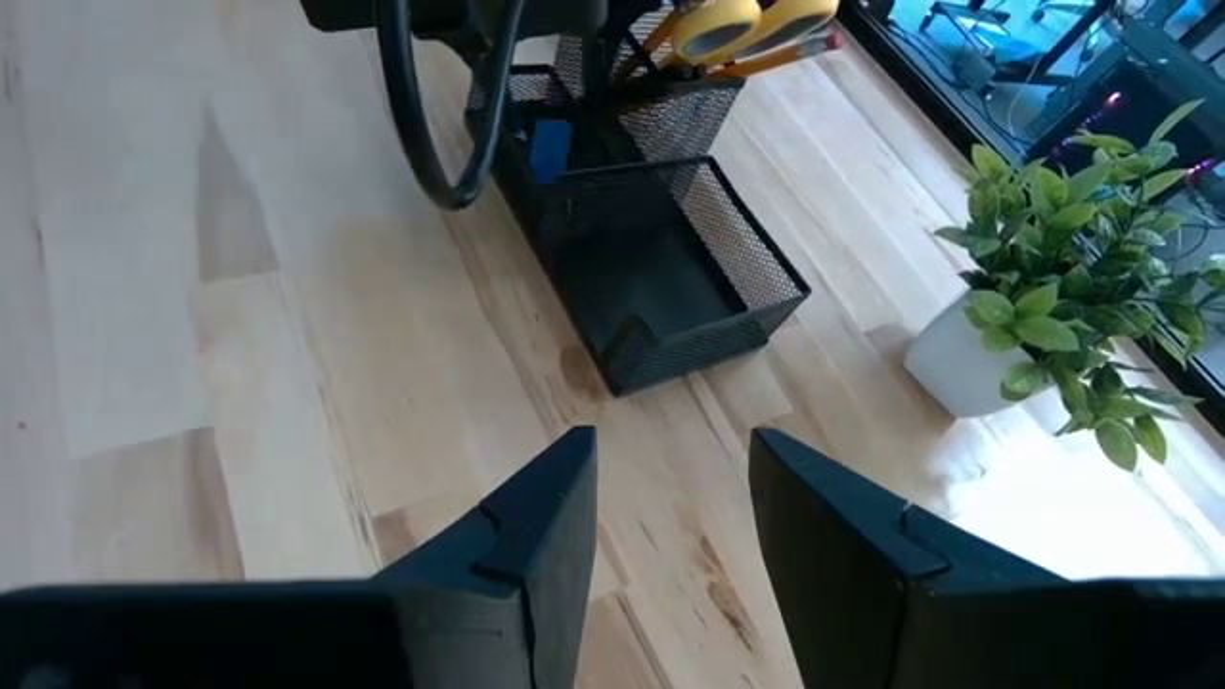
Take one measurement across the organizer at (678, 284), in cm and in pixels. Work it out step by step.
Real span ≈ 15.7 cm
Edge pixels: (604, 92), (697, 368)
Apparent span = √((697 − 604)² + (368 − 92)²) = 291 px
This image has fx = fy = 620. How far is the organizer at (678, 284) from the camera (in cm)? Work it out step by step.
Depth = focal length × real span / apparent span = 620 × 15.7 / 291 = 33.5 cm
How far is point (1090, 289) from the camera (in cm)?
31.5
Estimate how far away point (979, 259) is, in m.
0.320
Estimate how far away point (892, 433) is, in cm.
36.2
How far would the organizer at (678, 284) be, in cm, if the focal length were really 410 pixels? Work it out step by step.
Depth = focal length × real span / apparent span = 410 × 15.7 / 291 = 22.1 cm
